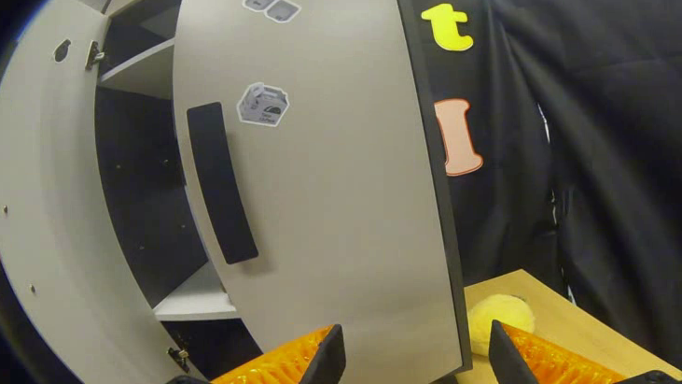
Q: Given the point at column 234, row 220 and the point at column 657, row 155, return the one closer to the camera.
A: point at column 234, row 220
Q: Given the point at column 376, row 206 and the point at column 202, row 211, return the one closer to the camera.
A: point at column 202, row 211
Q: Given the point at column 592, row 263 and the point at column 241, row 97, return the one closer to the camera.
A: point at column 241, row 97
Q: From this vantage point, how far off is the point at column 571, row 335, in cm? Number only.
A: 41
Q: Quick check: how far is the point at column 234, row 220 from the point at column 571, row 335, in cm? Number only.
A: 66
